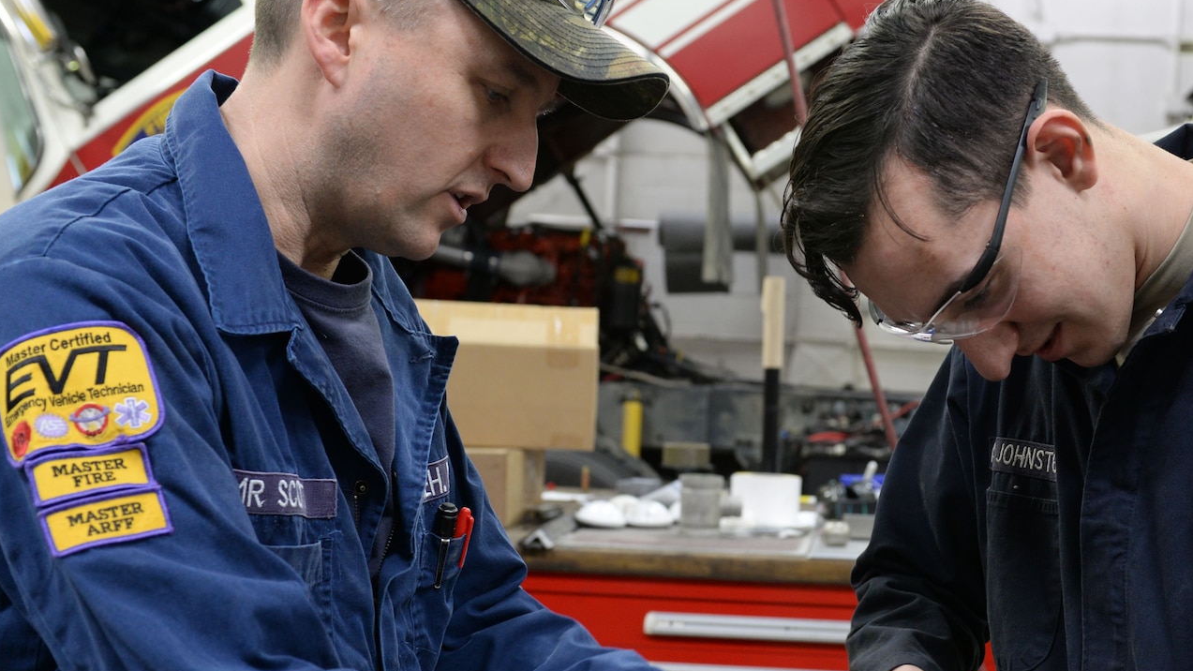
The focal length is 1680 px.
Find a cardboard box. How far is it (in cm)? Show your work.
Location: (520, 373)
Edge pixels: (419, 309), (591, 416)
Size in pixels = sqrt((591 - 419)^2 + (416 - 309)^2) = 203 px
Real size ≈ 26.5 cm
Distance from the camera = focal length * real size / size in pixels = 1680 * 26.5 / 203 = 219.3 cm
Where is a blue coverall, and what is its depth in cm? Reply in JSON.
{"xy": [226, 645], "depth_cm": 84.7}
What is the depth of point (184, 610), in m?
0.839
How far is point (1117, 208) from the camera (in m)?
1.071
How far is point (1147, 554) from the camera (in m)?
1.061
